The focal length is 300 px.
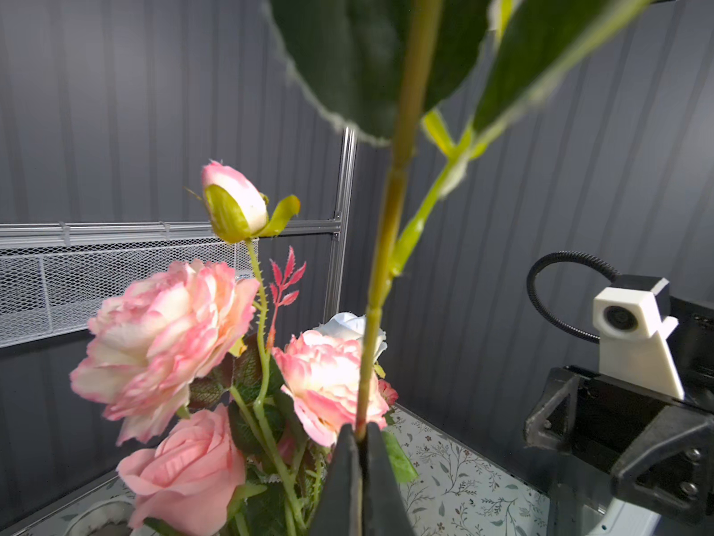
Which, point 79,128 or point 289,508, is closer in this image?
point 289,508

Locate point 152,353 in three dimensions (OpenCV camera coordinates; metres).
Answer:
(-0.075, 0.030, 0.111)

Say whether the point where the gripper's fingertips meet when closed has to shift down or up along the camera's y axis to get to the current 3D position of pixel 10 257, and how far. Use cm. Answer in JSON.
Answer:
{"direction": "up", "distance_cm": 6.2}

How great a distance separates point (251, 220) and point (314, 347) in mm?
73

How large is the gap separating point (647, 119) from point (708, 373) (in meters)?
0.505

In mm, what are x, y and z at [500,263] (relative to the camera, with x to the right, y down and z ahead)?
(349, -9, 731)

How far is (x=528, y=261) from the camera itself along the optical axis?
0.696 metres

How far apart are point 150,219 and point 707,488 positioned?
75.4 centimetres

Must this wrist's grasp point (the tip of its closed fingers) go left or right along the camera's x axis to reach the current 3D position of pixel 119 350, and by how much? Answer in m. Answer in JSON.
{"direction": "left", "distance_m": 0.089}

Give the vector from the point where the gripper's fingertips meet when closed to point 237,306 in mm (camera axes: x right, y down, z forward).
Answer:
(-53, -35, 40)

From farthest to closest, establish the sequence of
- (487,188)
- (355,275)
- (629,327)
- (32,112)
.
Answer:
(355,275) → (487,188) → (32,112) → (629,327)

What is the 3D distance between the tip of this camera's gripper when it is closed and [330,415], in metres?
0.054

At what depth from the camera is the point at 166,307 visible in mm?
118

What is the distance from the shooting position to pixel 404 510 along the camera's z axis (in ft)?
0.202

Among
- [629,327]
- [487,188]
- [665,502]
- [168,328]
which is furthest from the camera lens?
[487,188]

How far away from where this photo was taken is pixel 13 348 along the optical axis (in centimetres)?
46.8

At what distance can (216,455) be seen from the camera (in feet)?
0.517

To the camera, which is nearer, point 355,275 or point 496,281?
point 496,281

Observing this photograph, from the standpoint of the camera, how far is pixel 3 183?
417 millimetres

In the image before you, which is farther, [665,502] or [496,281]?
[496,281]

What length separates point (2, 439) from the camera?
482 millimetres

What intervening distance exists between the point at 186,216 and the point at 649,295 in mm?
700

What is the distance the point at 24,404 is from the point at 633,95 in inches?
46.16

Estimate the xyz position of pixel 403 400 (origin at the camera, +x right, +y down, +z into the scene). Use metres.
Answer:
(0.147, 0.391, 0.947)

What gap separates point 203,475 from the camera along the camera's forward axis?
0.152 m

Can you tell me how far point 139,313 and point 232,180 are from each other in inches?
2.43

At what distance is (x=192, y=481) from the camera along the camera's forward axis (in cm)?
14.9
